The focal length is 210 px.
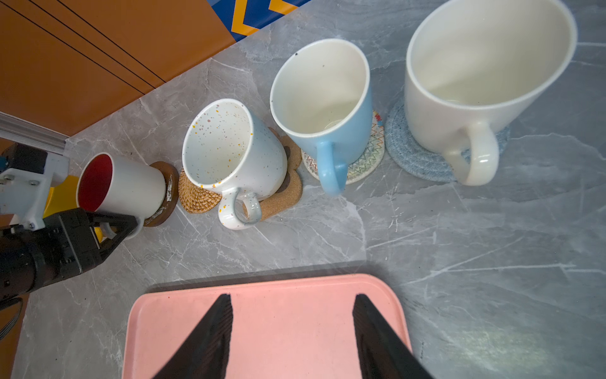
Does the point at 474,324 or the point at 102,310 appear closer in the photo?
the point at 474,324

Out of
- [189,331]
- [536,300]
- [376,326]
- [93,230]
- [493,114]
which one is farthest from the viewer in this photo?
[189,331]

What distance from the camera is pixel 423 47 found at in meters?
0.16

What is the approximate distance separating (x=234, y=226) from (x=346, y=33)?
29.4cm

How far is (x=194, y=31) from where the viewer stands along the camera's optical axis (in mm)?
406

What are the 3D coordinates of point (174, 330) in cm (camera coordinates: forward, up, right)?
(29.5, -19.1, -16.8)

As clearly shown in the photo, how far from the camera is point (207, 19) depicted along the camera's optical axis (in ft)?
1.27

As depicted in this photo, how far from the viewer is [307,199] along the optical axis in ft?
0.88

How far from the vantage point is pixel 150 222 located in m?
0.36

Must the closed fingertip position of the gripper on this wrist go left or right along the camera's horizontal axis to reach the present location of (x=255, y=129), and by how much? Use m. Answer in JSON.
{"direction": "left", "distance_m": 0.036}

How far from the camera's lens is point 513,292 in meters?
0.18

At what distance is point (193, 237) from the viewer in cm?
32.7

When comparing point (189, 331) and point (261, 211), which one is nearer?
point (261, 211)

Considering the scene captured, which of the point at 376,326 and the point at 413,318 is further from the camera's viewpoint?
the point at 413,318

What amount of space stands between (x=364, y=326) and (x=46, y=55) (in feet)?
2.19

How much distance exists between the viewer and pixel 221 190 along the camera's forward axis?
0.677 ft

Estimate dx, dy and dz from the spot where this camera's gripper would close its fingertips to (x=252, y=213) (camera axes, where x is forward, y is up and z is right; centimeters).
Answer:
(13.9, 2.0, -4.7)

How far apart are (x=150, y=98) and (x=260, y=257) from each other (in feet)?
1.42

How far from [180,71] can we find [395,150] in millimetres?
487

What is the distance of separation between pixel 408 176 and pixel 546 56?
12.3 centimetres

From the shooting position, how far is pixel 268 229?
0.918 feet

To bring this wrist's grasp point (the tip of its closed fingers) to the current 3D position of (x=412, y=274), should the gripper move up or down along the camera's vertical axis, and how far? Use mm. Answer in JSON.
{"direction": "down", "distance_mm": 33}

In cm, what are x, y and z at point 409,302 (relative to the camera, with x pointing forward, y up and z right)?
(20.2, -10.6, 10.8)

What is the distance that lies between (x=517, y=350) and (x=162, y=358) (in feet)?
1.29

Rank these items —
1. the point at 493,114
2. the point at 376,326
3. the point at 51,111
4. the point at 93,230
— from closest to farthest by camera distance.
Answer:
the point at 376,326, the point at 493,114, the point at 93,230, the point at 51,111

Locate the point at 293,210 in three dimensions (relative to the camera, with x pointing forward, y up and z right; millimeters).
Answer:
(272, -32, -3)

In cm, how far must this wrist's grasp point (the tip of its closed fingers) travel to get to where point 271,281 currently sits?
16.2
